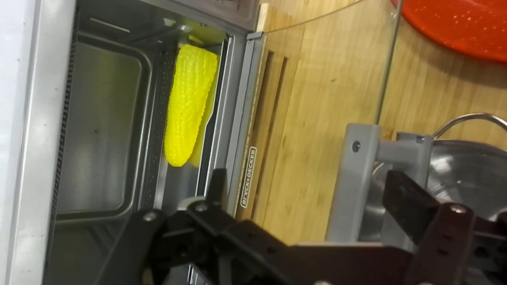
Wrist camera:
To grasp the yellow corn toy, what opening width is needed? About 4.7 centimetres
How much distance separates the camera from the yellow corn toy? About 36.0 centimetres
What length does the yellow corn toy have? About 15.7 centimetres
